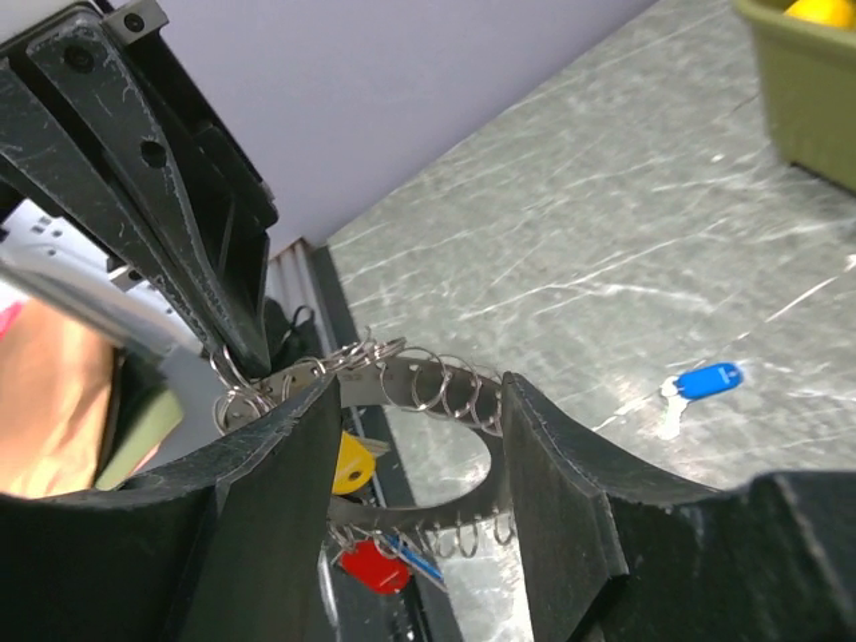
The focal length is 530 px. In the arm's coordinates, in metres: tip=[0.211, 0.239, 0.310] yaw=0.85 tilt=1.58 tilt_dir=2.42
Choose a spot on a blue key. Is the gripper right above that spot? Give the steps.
Blue key: at (720, 377)
Where the gripper would land: (643, 604)
Offset right in the image: about 0.095 m
Offset up in the image: about 0.148 m
Image right, in the arm's axes = (cos(yaw), sin(yaw)) = (cos(0.85), sin(0.85)) = (0.660, 0.751)
Image up, in the arm's axes = (-sin(yaw), cos(yaw)) = (-0.751, 0.660)
Move = offset right * image right + offset up * image up = 0.095 * (0.660, 0.751) + 0.148 * (-0.751, 0.660) = (-0.048, 0.169) m
New position = tip + move = (0.211, 0.239) + (-0.048, 0.169) = (0.163, 0.408) m
Length of the move = sqrt((-0.048)^2 + 0.169^2) = 0.176 m
Lined up (within 0.02 m)? 0.176 >= 0.02, so no
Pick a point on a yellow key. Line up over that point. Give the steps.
Yellow key: at (355, 467)
Where the gripper would land: (643, 604)
Offset right in the image: about -0.051 m
Offset up in the image: about 0.002 m
Image right, in the arm's axes = (cos(yaw), sin(yaw)) = (cos(0.85), sin(0.85)) = (0.660, 0.751)
Image up, in the arm's axes = (-sin(yaw), cos(yaw)) = (-0.751, 0.660)
Move = offset right * image right + offset up * image up = -0.051 * (0.660, 0.751) + 0.002 * (-0.751, 0.660) = (-0.035, -0.037) m
New position = tip + move = (0.211, 0.239) + (-0.035, -0.037) = (0.176, 0.202) m
Length of the move = sqrt((-0.035)^2 + (-0.037)^2) = 0.051 m
Already lined up (within 0.02 m)? 0.051 >= 0.02, so no
